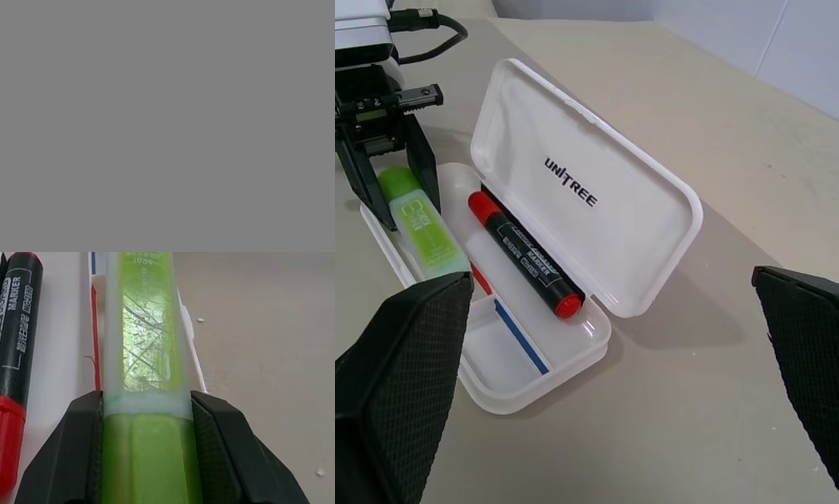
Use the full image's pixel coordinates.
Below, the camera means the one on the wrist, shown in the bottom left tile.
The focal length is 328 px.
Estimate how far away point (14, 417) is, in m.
0.120
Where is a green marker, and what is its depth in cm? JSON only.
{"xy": [145, 354], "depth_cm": 10.4}
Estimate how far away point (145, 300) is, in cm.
11.9
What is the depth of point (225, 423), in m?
0.078
